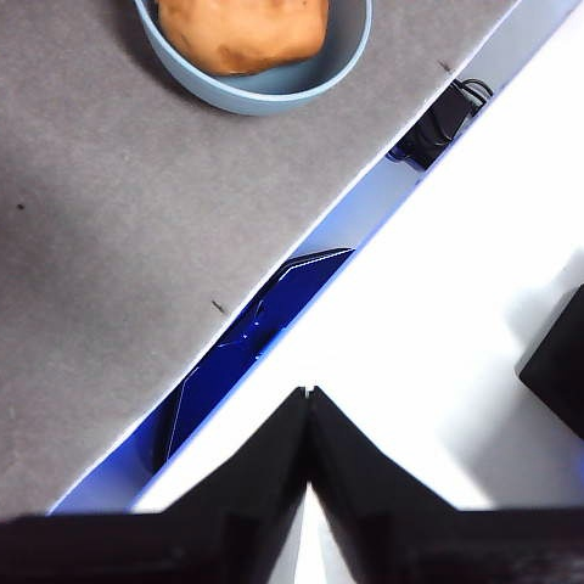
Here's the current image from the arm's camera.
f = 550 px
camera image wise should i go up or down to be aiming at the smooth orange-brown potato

up

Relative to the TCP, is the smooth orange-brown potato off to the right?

no

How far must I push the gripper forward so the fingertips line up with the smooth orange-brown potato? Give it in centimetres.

18.9 centimeters

